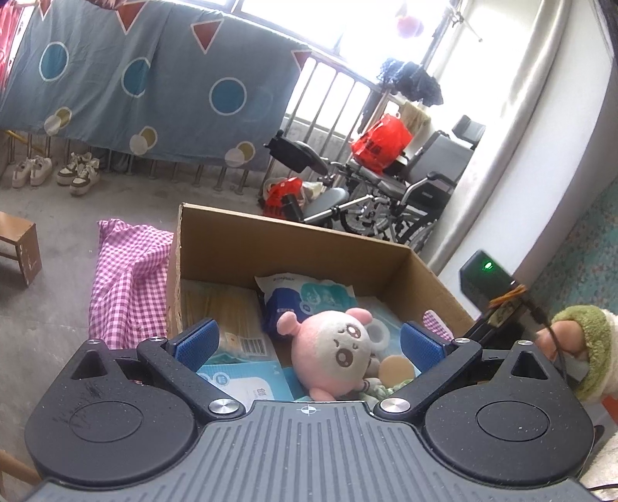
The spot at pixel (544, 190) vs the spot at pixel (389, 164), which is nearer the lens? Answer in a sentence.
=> The spot at pixel (544, 190) is closer.
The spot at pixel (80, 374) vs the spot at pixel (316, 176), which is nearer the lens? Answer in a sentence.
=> The spot at pixel (80, 374) is closer.
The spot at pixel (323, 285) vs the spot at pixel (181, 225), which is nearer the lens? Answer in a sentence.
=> The spot at pixel (181, 225) is closer.
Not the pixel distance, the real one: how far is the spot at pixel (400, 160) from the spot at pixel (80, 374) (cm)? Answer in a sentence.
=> I get 176.3cm.
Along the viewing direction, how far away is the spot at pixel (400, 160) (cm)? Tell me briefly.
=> Looks like 160.9cm.
